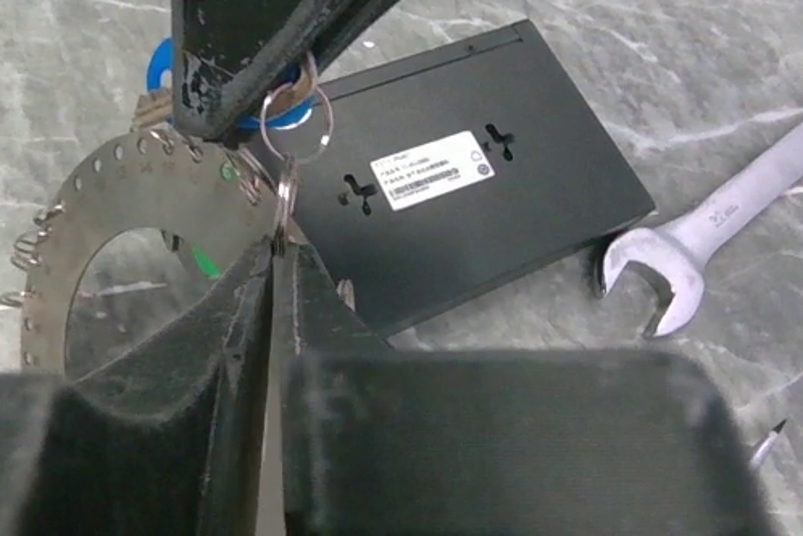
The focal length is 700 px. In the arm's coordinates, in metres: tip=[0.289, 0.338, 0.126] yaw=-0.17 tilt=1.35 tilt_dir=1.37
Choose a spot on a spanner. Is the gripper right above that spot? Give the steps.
Spanner: at (673, 249)
Spot straight below the gripper: (249, 375)
Offset right in the picture: about 0.173 m
Offset up in the picture: about 0.055 m
Picture right, in the arm's axes = (cos(yaw), sin(yaw)) = (cos(-0.17), sin(-0.17)) = (0.986, -0.169)
Picture up, in the arm's axes = (-sin(yaw), cos(yaw)) = (0.169, 0.986)
Move = offset right * picture right + offset up * picture up = 0.173 * (0.986, -0.169) + 0.055 * (0.169, 0.986) = (0.180, 0.025) m
Target = tip + move = (0.289, 0.338) + (0.180, 0.025) = (0.469, 0.363) m
Distance to move = sqrt(0.180^2 + 0.025^2) = 0.182 m
Lined up (within 0.02 m)? 0.182 >= 0.02, so no
